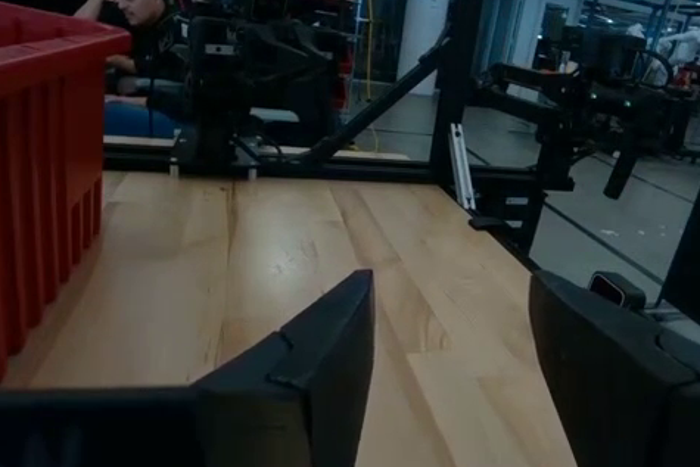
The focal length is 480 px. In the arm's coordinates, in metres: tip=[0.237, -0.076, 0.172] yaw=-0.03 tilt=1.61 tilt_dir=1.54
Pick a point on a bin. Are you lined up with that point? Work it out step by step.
Bin: at (19, 55)
Going straight down, the gripper lands: below the picture
Gap right in the picture ≈ -0.222 m
Gap up in the picture ≈ 0.162 m
Picture right, in the arm's axes = (cos(yaw), sin(yaw)) = (cos(-0.03), sin(-0.03)) = (1.000, -0.030)
Picture up, in the arm's axes = (-sin(yaw), cos(yaw)) = (0.030, 1.000)
Move = gap right × picture right + gap up × picture up = -0.222 × (1.000, -0.030) + 0.162 × (0.030, 1.000) = (-0.217, 0.169) m
Target = tip + move = (0.237, -0.076) + (-0.217, 0.169) = (0.020, 0.093) m
Distance to move = √((-0.217)² + 0.169²) = 0.275 m
Lined up (within 0.02 m)? 0.275 ≥ 0.02, so no
